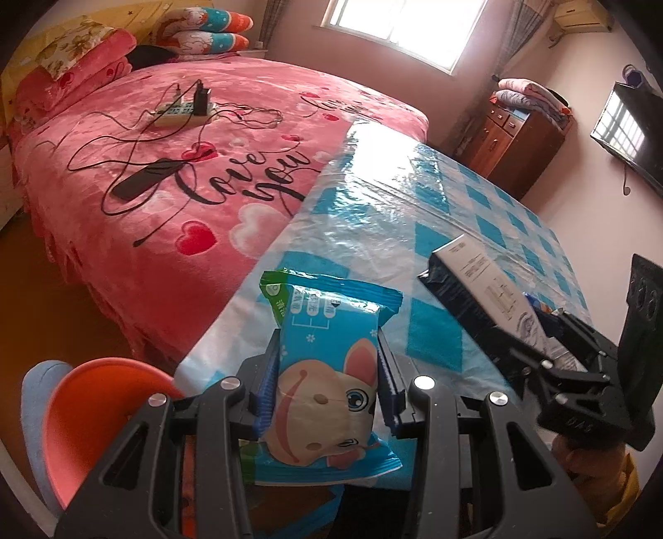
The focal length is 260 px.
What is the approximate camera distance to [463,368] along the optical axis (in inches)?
6.92

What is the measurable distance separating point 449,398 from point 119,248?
0.387 metres

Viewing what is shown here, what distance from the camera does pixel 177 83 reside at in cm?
68.7

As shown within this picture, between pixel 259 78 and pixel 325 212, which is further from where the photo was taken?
pixel 259 78

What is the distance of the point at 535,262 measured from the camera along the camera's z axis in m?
0.339

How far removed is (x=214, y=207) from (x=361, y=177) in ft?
0.686

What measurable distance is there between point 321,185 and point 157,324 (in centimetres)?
27.3

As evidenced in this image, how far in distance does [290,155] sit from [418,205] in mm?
304

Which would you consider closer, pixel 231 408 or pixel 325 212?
pixel 231 408

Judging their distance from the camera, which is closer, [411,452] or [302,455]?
[302,455]

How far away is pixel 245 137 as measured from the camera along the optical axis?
1.645 feet

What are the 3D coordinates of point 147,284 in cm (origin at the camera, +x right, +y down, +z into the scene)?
(-22.5, 1.7, 26.0)

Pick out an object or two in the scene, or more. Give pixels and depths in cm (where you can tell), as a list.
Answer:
- pink bedspread (232,174): 40.3 cm
- table (373,232): 24.4 cm
- orange bin (83,410)

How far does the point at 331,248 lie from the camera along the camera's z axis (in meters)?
0.215

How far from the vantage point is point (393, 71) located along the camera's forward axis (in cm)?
190.6

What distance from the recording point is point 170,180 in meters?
0.351

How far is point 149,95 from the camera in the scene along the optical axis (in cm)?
60.5

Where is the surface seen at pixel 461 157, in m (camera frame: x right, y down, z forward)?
(1.286, -1.087, 2.021)
